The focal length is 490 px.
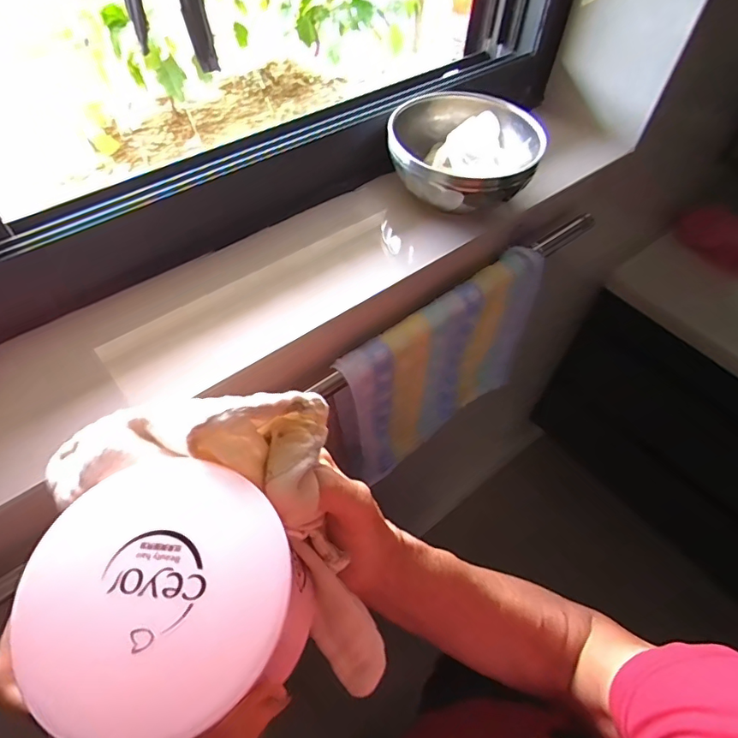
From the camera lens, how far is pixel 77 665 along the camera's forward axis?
17.3 cm

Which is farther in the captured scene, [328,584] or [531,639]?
[531,639]

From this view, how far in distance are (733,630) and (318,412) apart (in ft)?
4.301

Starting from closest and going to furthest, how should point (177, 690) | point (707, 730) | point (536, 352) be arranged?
1. point (177, 690)
2. point (707, 730)
3. point (536, 352)

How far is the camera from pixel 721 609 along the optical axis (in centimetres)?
108.3

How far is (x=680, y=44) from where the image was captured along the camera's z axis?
1.501 feet

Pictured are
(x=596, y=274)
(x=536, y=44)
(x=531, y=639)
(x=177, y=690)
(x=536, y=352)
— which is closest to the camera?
(x=177, y=690)

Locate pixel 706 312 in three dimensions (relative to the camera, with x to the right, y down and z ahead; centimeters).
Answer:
(59.0, -9.9, 85.8)

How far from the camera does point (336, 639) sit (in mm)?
256

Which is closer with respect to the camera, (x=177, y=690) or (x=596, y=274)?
(x=177, y=690)

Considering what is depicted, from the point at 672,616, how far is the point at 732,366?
2.635 ft

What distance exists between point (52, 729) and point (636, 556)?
1299 millimetres

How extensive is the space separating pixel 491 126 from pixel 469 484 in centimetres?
114.0

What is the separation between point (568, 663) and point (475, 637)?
6.4 cm

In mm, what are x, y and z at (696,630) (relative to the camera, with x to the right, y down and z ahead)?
(759, 606, 1139)

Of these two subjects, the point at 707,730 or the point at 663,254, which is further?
the point at 663,254

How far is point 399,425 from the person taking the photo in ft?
1.696

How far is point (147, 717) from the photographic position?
165mm

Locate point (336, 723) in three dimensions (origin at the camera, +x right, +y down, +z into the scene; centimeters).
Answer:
(-6.8, 74.9, 103.7)

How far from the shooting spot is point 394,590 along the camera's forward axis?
298 mm

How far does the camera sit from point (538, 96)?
56.3 cm

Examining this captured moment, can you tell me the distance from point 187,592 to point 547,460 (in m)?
1.168

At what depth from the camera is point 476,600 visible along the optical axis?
31.4cm
